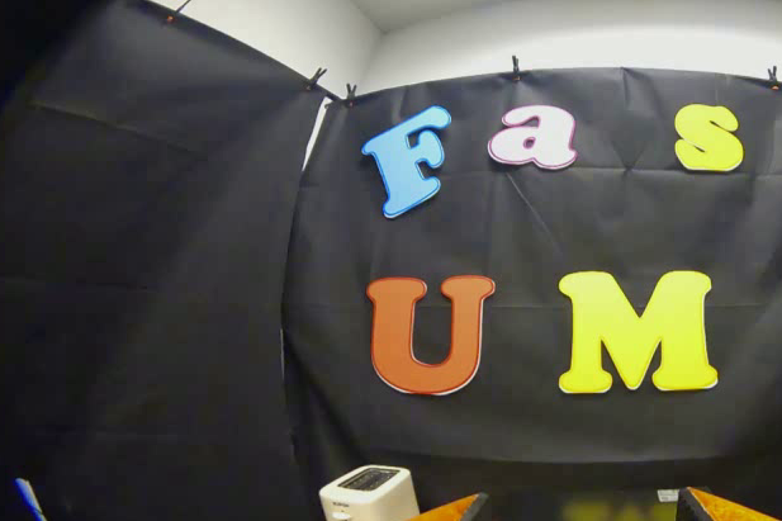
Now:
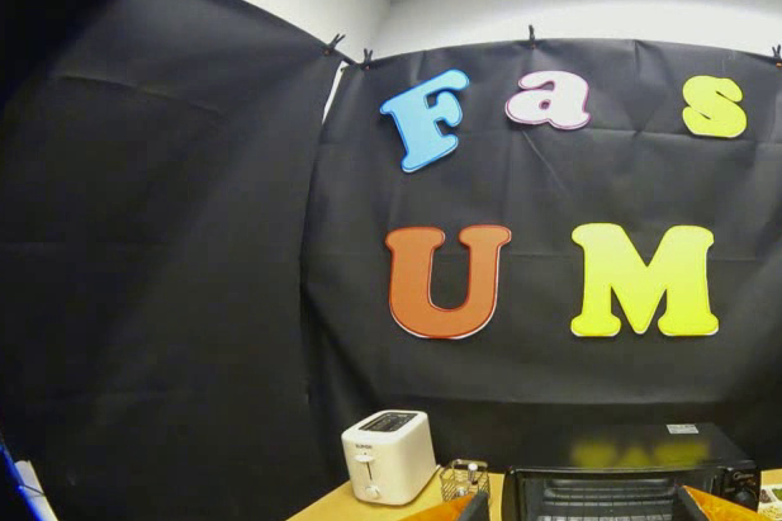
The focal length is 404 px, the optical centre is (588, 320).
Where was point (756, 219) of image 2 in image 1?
[756, 260]
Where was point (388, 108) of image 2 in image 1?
[369, 148]
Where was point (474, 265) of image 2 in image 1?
[457, 318]
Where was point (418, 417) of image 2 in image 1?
[400, 474]
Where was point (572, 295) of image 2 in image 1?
[560, 350]
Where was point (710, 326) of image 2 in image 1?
[708, 378]
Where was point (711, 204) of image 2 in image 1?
[708, 246]
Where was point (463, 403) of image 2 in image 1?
[448, 460]
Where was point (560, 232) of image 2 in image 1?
[547, 282]
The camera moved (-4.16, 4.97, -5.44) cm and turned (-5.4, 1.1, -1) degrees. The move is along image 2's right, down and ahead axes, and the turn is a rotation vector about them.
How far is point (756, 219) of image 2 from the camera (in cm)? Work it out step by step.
Match in image 1: (756, 260)
Lens distortion: too large to triangulate
Estimated depth ≈ 91.8 cm
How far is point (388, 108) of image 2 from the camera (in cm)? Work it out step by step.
Match in image 1: (369, 148)
Lens distortion: too large to triangulate
Estimated depth ≈ 88.9 cm
